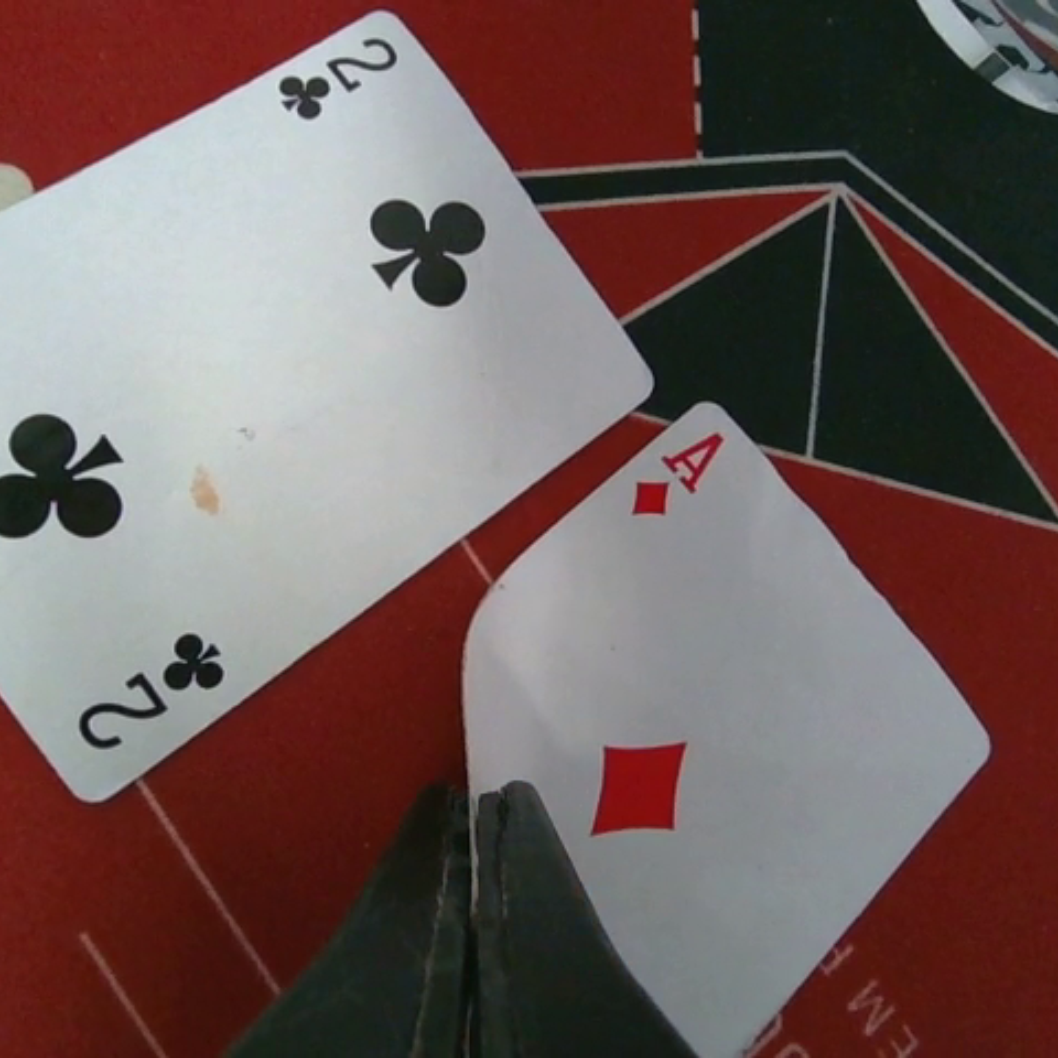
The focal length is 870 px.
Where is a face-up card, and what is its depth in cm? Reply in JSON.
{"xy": [737, 737], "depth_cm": 10.6}
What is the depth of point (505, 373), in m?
0.11
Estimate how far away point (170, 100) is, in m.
0.11
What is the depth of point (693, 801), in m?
0.10
